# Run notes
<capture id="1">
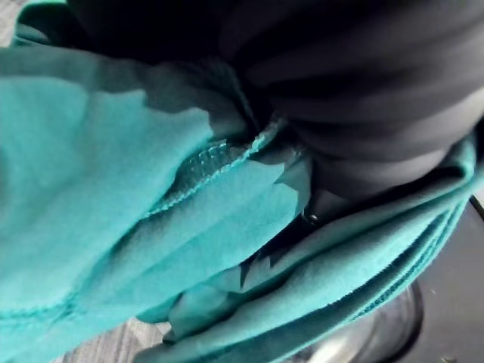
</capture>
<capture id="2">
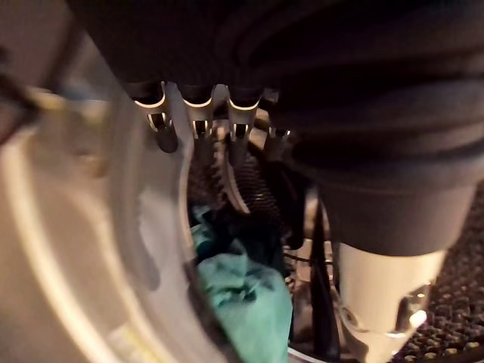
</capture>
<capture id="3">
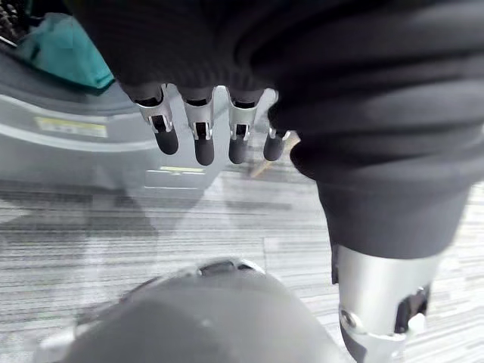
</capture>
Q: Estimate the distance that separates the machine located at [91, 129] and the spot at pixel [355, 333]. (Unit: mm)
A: 389
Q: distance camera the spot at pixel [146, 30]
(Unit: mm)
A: 63
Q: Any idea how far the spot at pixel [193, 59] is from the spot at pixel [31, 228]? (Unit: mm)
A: 601
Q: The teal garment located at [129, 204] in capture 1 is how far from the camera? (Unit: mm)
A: 69
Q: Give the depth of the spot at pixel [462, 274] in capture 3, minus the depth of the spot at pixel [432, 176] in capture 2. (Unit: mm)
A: 871
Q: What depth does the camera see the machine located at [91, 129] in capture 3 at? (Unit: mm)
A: 331
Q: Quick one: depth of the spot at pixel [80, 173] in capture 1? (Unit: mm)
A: 67
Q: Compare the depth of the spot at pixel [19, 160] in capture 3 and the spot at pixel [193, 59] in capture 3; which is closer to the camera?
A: spot at pixel [193, 59] in capture 3
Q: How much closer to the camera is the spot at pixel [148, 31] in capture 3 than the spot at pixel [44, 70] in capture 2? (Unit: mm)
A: 68
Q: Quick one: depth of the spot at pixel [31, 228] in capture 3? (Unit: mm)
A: 473
